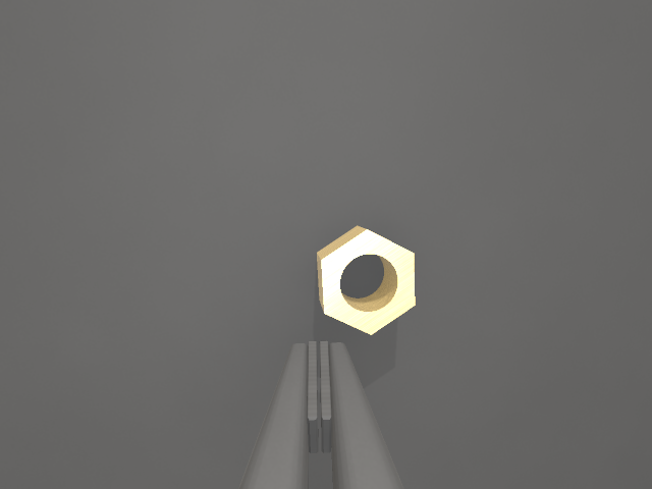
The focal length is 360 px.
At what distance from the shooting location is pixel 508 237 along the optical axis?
0.115 m

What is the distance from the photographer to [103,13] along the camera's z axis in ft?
0.306

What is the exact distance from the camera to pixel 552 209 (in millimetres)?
115

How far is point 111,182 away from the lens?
0.099 m

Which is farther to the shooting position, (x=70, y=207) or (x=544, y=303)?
(x=544, y=303)

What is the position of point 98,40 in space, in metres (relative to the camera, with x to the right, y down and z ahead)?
(-0.060, -0.054, 0.094)

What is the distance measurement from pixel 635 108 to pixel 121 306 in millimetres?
171

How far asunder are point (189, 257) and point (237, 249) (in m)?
0.014

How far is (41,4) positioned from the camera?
0.300ft

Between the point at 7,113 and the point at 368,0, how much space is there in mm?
102

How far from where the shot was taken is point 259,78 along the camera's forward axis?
0.328 feet

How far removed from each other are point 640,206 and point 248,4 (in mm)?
139

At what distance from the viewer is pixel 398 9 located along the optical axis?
10.2 centimetres

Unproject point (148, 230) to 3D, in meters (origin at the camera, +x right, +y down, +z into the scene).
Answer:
(-0.051, -0.004, 0.102)

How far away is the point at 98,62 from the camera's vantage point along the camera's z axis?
9.5 cm
